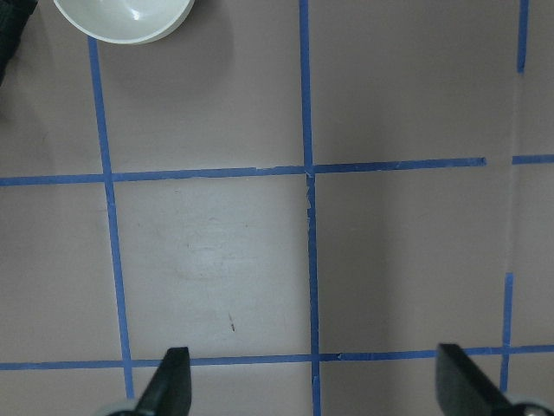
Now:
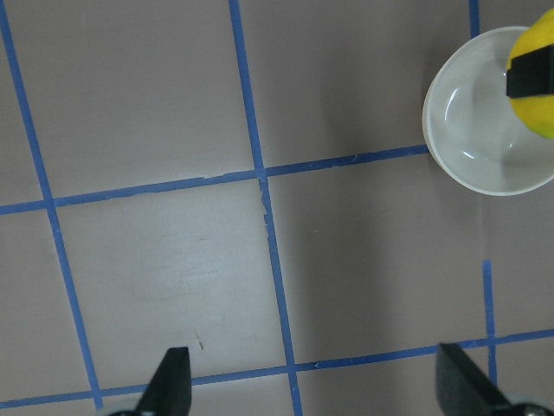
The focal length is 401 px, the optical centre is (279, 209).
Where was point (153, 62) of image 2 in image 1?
[222, 57]
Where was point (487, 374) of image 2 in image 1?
[496, 380]
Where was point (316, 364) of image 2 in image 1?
[339, 355]
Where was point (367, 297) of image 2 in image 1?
[394, 297]
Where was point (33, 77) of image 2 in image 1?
[108, 58]
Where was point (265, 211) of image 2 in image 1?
[309, 206]
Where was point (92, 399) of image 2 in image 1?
[122, 369]
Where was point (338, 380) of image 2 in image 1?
[358, 373]
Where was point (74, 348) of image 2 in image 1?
[112, 318]
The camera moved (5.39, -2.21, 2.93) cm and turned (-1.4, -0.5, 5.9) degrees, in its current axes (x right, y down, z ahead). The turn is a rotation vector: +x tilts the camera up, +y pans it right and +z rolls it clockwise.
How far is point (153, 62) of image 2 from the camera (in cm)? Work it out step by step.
In image 1: (222, 57)
Lens distortion: small
Without the rotation = (222, 57) rotated by (1.4, 0.5, -5.9) degrees = (209, 52)
Disparity in x = 209 − 153 = 56 px
Pixels from centre = 209 − 279 = -70 px
Depth = (focal length × move right − pixels from centre × move ahead) ÷ disparity = (401 × 5.39 − (-70) × 2.93) ÷ 56 = (2161.39 − (-205.1)) ÷ 56 = 2366.49 ÷ 56 = 42.3 cm
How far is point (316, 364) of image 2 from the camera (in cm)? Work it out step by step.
In image 1: (339, 355)
Lens distortion: small
Without the rotation = (339, 355) rotated by (1.4, 0.5, -5.9) degrees = (356, 337)
Disparity in x = 356 − 316 = 40 px
Pixels from centre = 356 − 279 = 77 px
Depth = (focal length × move right − pixels from centre × move ahead) ÷ disparity = (401 × 5.39 − 77 × 2.93) ÷ 40 = (2161.39 − 225.61) ÷ 40 = 1935.78 ÷ 40 = 48.4 cm
